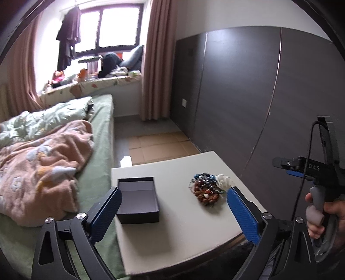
Query: how far between the white table at (183,225) and the bed at (94,172)
Answer in cm. Digits only.
Result: 35.7
Query: How far is it from the dark panelled wall at (248,96) over to point (239,67) (cm)? Digits only.
Result: 22.1
Query: Could you estimate how far the dark panelled wall at (248,96) is from the camera (cm)? Digits only.
Result: 69.3
